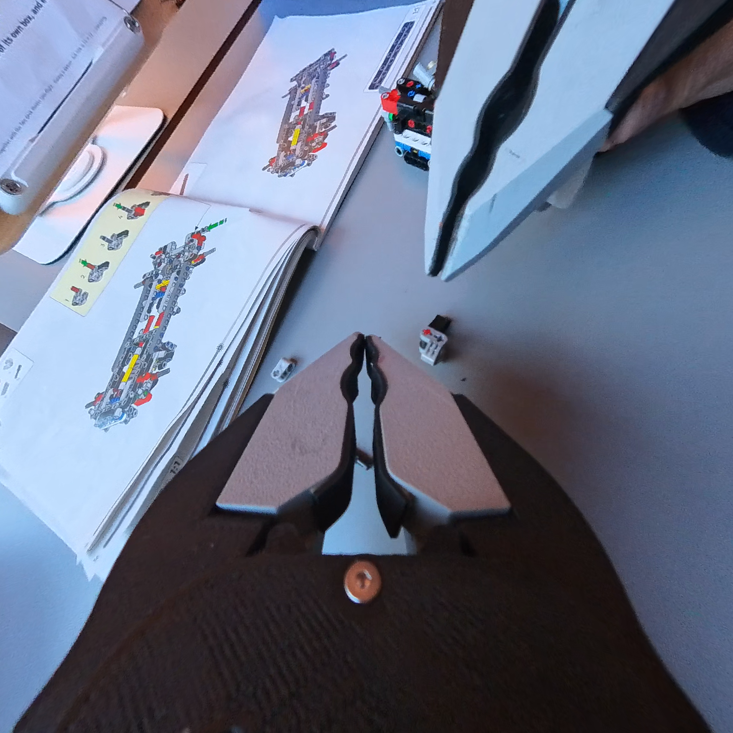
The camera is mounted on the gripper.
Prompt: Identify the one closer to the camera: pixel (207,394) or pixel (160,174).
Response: Of pixel (207,394) and pixel (160,174), the shallower in depth is pixel (207,394).

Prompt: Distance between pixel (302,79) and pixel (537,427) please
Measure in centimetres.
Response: The actual distance between pixel (302,79) and pixel (537,427) is close to 37.6 centimetres.

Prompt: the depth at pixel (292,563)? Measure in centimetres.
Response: The estimated depth of pixel (292,563) from the camera is 5.2 centimetres.

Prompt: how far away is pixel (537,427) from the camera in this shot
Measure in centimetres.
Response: From the viewpoint of this photo, pixel (537,427) is 15.3 centimetres away.

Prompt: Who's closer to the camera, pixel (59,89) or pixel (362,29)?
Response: Looking at pixel (59,89) and pixel (362,29), the camera sits closer to pixel (59,89).

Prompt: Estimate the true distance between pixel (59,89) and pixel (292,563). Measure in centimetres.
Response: Straight-line distance, pixel (59,89) to pixel (292,563): 42.0 centimetres.

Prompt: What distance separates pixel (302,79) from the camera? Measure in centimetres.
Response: Pixel (302,79) sits 30.2 centimetres from the camera.

